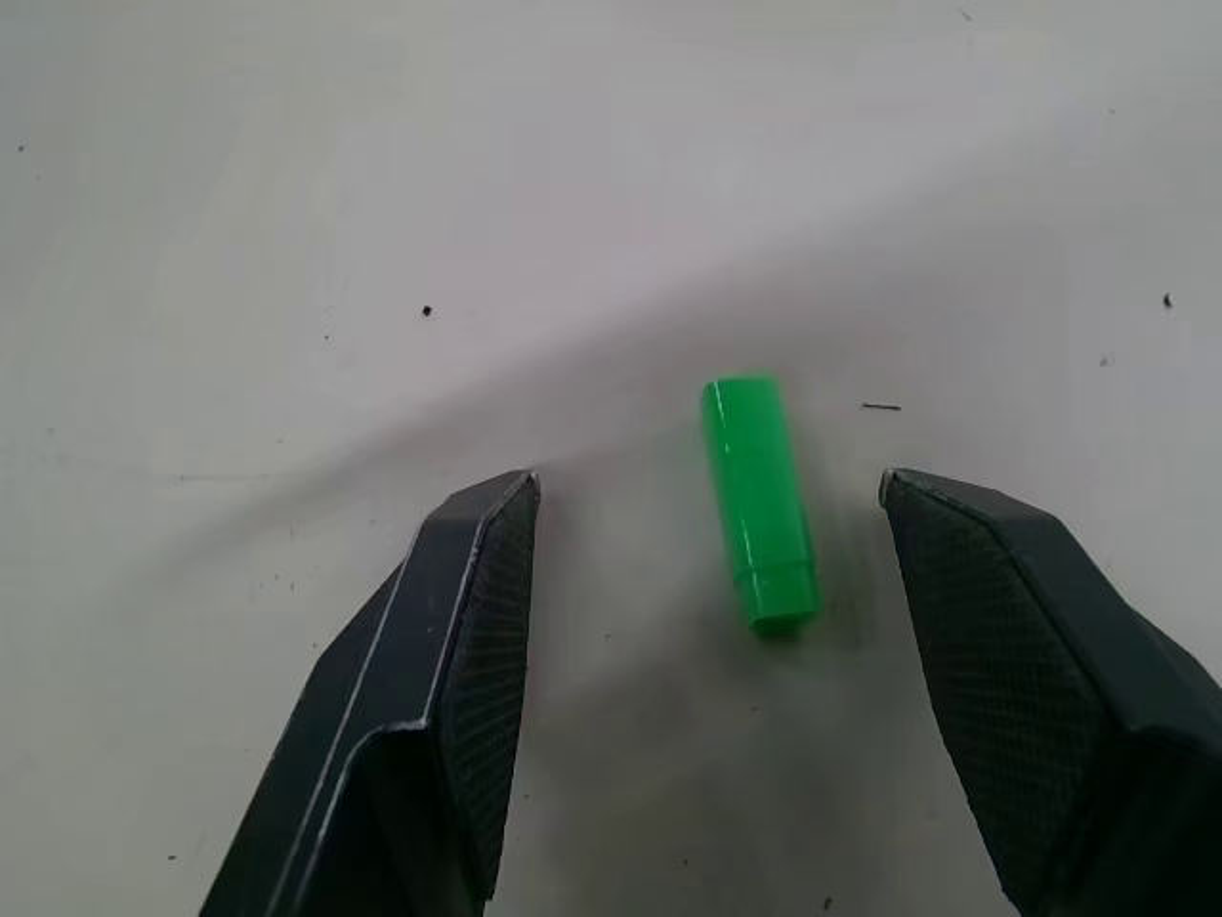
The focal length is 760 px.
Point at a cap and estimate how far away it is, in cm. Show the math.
Position in the image: (758, 503)
Edge pixels: (733, 377), (789, 634)
Size in the image = √((789 - 733)² + (634 - 377)²) = 263 px
Physical size ≈ 3.6 cm
Depth = focal length × physical size / size in the image = 760 × 3.6 / 263 = 10.4 cm
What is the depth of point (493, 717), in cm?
7.2
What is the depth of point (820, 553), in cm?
10.4
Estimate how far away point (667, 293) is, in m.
0.122
